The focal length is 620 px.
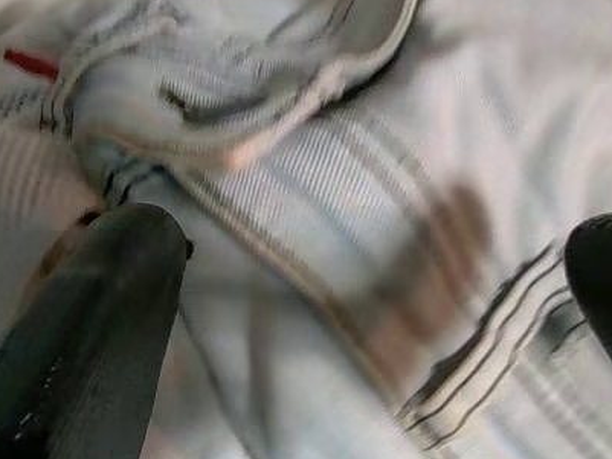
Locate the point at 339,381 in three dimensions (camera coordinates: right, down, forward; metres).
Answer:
(0.006, 0.028, 0.116)

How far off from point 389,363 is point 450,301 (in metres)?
0.02

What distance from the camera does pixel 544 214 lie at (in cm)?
13.2

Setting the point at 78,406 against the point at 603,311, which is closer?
the point at 78,406

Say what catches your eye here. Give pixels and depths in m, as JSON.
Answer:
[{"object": "white striped garment", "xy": [457, 298], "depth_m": 0.125}]

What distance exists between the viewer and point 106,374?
0.07 meters

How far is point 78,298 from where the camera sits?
71 mm

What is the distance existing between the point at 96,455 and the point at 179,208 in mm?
60

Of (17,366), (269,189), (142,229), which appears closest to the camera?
(17,366)

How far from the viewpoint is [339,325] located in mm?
117

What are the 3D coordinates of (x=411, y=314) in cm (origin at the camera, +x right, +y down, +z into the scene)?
(2.1, 1.7, 12.2)

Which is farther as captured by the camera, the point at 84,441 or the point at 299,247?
the point at 299,247

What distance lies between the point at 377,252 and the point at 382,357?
0.79 inches

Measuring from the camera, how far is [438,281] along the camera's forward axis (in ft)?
0.41

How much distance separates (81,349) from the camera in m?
0.07

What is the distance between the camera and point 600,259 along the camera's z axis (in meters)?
0.09

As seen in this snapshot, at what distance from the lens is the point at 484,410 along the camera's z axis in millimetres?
125
